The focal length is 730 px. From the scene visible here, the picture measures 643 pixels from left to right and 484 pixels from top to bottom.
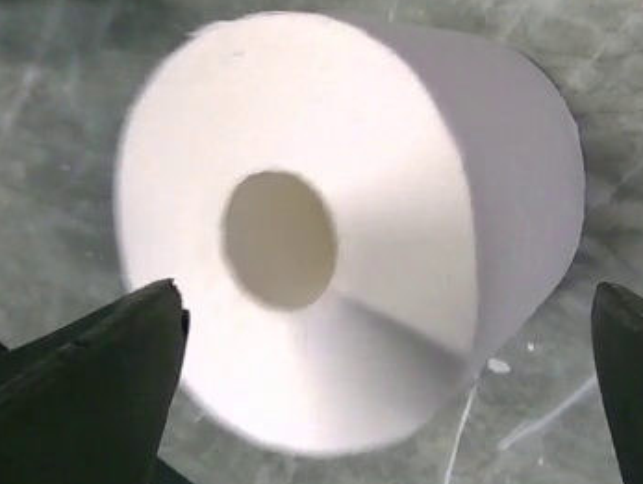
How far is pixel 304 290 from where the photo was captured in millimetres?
182

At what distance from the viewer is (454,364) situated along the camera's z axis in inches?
6.34

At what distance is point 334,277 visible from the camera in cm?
17.4

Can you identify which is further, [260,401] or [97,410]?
[260,401]

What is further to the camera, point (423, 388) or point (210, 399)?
point (210, 399)

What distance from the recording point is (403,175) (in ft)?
0.520

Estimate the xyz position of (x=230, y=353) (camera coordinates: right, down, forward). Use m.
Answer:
(-0.023, 0.029, 0.196)

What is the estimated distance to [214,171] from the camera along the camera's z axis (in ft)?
0.616

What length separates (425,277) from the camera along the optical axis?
161mm

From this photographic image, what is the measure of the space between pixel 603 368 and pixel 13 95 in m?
0.339

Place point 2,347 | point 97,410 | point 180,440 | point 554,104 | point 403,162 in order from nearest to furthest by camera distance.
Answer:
point 97,410, point 403,162, point 554,104, point 180,440, point 2,347

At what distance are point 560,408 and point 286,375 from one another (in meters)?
0.119

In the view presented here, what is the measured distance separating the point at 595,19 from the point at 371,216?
0.117m

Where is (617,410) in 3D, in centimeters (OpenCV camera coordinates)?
(5.4, 3.1, 12.7)

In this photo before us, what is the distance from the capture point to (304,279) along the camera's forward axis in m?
0.182

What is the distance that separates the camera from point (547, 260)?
204mm

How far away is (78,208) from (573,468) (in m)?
0.260

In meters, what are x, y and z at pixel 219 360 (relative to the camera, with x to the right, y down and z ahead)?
(-0.026, 0.031, 0.198)

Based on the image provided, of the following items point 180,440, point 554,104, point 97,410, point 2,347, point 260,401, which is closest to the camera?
point 97,410

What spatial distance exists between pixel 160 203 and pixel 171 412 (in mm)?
192

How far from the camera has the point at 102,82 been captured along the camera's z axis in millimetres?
349

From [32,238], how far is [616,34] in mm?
308
